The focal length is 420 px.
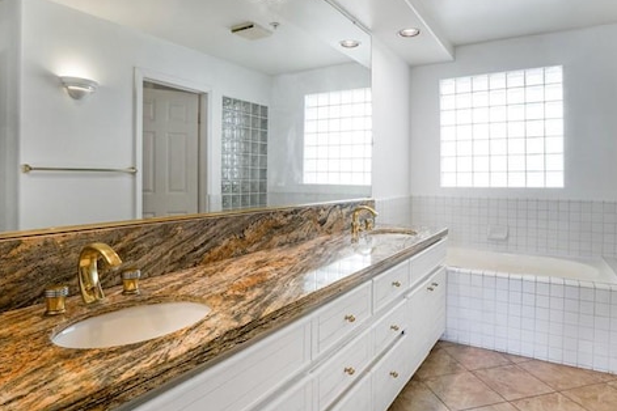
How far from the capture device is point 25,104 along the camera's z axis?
3.82ft

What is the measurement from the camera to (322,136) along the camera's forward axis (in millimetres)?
2631

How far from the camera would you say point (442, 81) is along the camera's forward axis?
3919mm

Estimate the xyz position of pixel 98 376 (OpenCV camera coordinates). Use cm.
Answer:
(-34, 28, 70)

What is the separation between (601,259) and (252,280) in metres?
3.02

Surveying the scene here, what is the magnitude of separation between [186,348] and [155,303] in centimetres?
41

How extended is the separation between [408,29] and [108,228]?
8.38 ft

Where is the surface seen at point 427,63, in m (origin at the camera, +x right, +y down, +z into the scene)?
(1.12, -1.33, 3.94)

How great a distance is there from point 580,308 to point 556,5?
2.07 m

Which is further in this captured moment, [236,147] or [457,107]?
[457,107]

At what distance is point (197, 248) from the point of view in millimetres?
1612

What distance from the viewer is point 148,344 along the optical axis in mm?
846

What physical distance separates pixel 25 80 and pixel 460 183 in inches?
136

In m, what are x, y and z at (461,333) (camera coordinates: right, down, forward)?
(1.10, 0.91, 2.91)

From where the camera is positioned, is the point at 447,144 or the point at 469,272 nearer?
the point at 469,272

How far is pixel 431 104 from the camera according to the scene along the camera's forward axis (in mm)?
3958

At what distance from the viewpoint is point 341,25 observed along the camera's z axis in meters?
2.66

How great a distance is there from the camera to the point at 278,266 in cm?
161

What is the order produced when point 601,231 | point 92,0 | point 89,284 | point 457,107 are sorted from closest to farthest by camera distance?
point 89,284, point 92,0, point 601,231, point 457,107

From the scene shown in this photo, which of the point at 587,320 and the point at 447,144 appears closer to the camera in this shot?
the point at 587,320

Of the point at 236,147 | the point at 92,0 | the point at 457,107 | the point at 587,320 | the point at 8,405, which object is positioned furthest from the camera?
the point at 457,107

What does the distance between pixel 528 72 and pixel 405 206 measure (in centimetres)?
154

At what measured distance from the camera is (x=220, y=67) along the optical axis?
1810 millimetres
